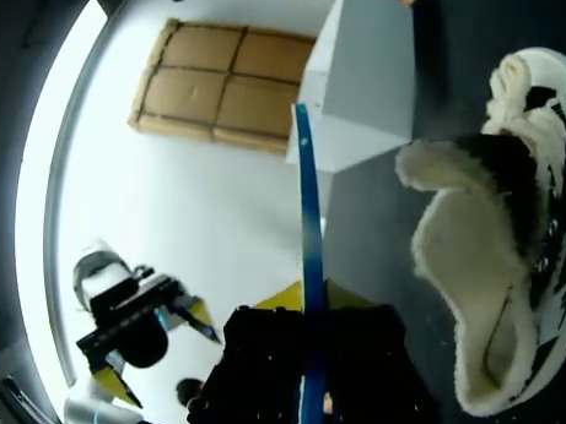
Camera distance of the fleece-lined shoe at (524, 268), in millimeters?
62 millimeters
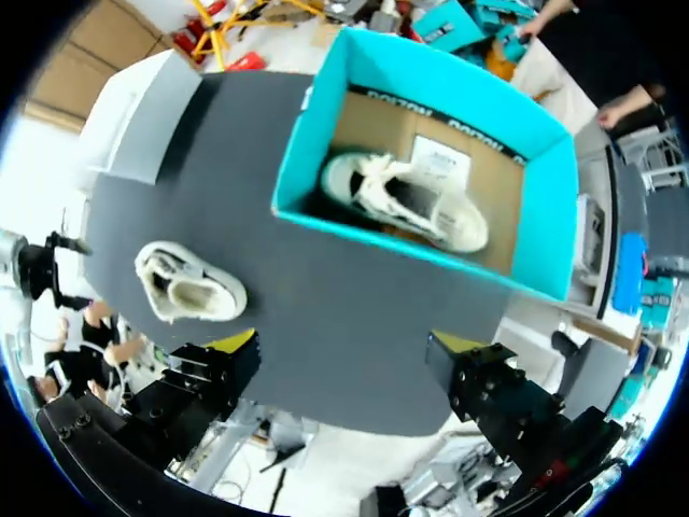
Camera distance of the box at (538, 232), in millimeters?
289 millimeters
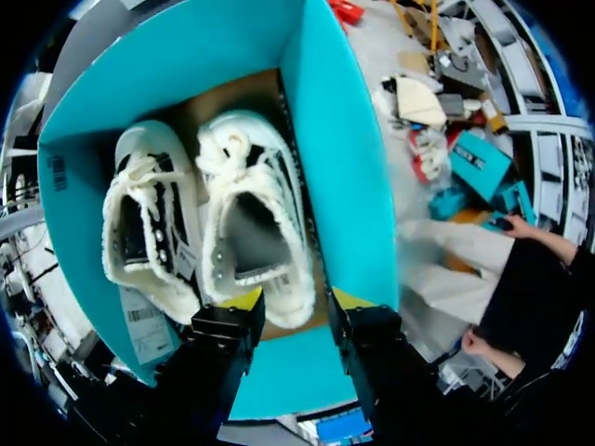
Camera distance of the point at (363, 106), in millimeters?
89 millimeters
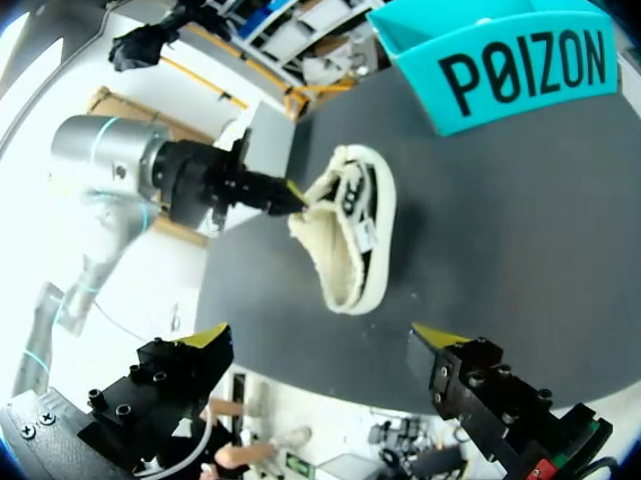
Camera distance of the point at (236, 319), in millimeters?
522 millimeters
